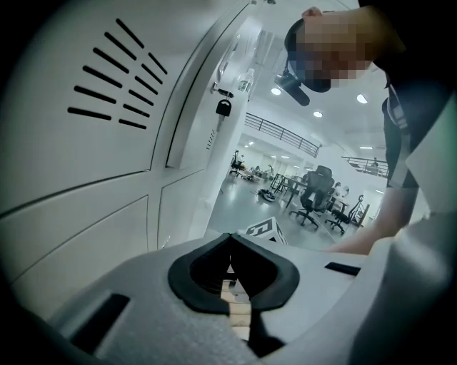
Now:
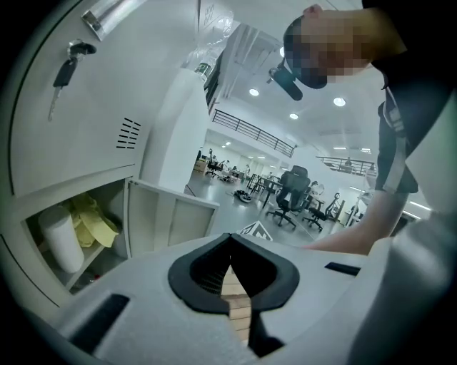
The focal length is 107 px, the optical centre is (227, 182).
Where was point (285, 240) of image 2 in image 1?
[306, 240]
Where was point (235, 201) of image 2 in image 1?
[259, 199]
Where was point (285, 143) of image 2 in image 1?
[309, 142]
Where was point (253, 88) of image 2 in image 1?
[274, 88]
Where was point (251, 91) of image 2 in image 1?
[273, 90]
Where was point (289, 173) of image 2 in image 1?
[313, 173]
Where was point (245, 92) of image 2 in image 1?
[267, 91]
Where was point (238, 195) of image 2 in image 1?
[262, 194]
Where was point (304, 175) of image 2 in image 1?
[328, 175]
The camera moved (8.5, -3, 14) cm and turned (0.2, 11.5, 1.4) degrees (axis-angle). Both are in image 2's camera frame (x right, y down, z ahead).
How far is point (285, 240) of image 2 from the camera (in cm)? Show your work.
In image 1: (306, 240)
Lens distortion: too large to triangulate
Depth by eye: about 161.7 cm
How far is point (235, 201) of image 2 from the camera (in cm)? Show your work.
In image 1: (259, 199)
Lens distortion: small
With the camera's turn undone = (259, 199) rotated by (-0.2, -11.5, -1.4) degrees = (237, 198)
Disparity in y = 198 - 201 = -3 px, too small to triangulate
Depth by eye: about 256.3 cm
